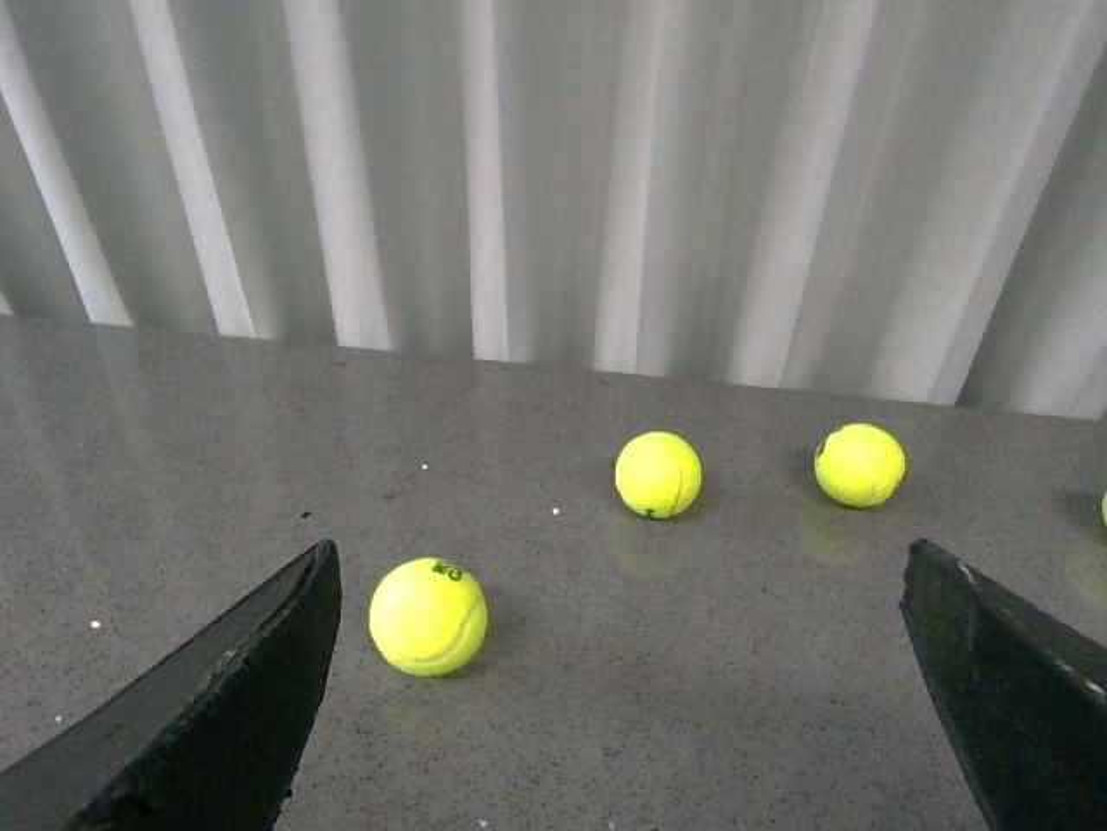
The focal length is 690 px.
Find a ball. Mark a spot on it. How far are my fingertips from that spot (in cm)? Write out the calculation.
Where the fingertips would meet: pixel (613, 571), depth: about 10.2 cm
Ball: pixel (428, 613), depth: about 37.5 cm
Ahead = object depth - fingertip depth = 37.5 - 10.2 = 27.3 cm
Right of the fingertips: about -7.6 cm
Down from the fingertips: about 8.1 cm
Total distance = sqrt(ahead^2 + right^2 + down^2) = sqrt(27.3^2 + (-7.6)^2 + 8.1^2) = 29.5 cm
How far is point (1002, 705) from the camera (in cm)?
8.0
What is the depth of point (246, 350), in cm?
75.7
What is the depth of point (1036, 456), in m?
0.655
